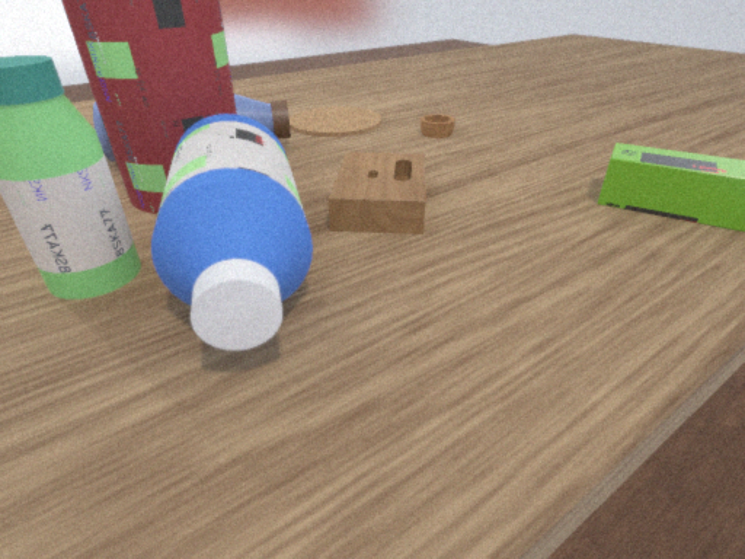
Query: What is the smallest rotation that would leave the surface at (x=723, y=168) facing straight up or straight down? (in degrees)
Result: about 1 degree
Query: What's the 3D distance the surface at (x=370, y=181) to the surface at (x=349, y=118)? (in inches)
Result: about 7.9 inches
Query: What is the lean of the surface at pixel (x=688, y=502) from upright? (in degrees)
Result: about 90 degrees
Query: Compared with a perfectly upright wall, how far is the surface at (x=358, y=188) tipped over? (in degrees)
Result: about 90 degrees
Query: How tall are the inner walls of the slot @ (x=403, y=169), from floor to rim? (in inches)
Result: about 0.4 inches
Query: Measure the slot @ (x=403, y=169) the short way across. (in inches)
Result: about 0.4 inches
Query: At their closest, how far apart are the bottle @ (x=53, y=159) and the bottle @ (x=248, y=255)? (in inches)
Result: about 0.8 inches
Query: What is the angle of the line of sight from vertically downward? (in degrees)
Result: about 56 degrees
